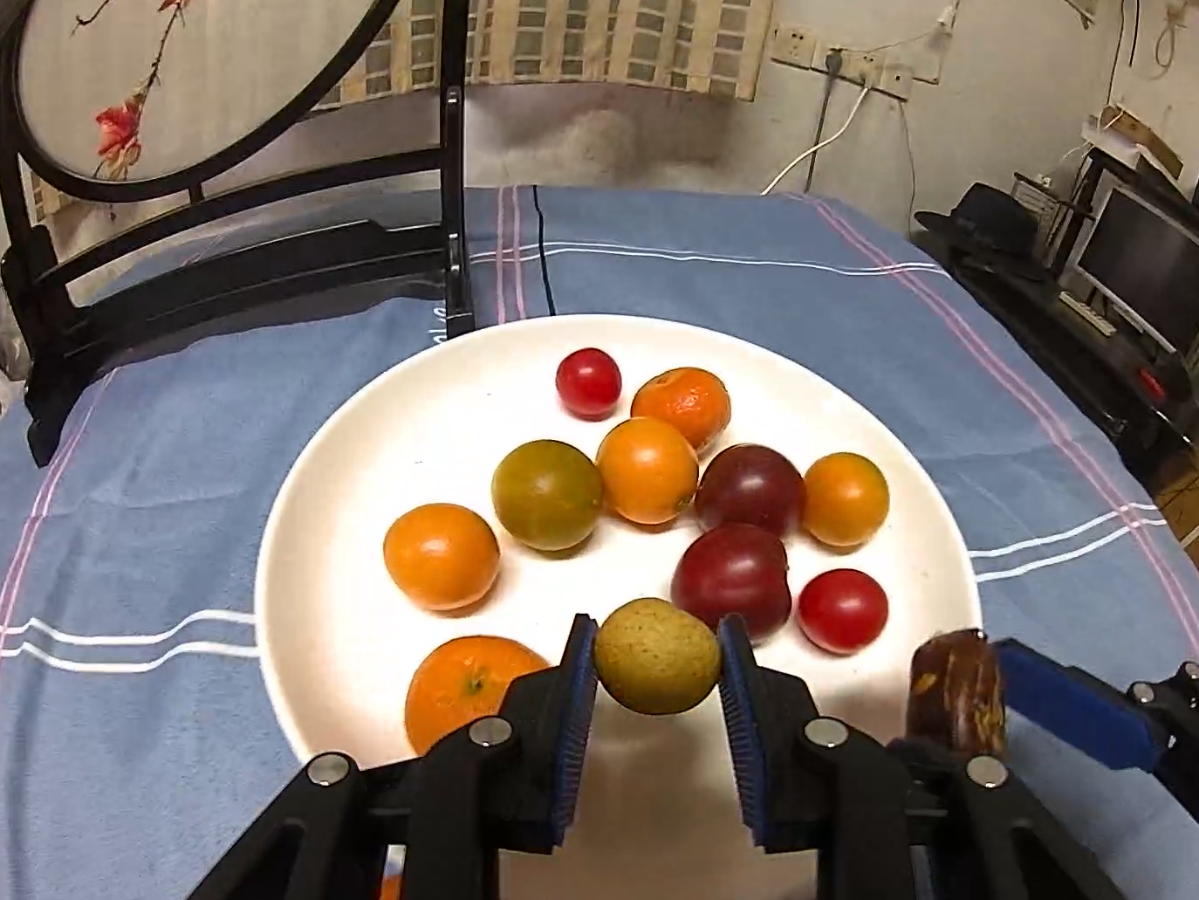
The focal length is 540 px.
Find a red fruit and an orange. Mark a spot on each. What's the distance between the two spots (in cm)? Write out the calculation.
Red fruit: pixel (748, 482), depth ~ 18.1 cm
Orange: pixel (646, 463), depth ~ 18.8 cm
Offset across the image ~ 3.6 cm
Depth offset = 18.8 - 18.1 = 0.7 cm
Straight-line distance = sqrt(offset across the image**2 + depth offset**2) = sqrt(3.6**2 + 0.7**2) = 3.7 cm
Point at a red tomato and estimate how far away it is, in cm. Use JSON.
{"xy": [839, 604], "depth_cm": 16.4}
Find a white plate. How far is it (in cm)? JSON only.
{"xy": [655, 856], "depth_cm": 12.3}
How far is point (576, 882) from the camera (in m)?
0.11
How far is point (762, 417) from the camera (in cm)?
25.1
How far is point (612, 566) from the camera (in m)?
0.19
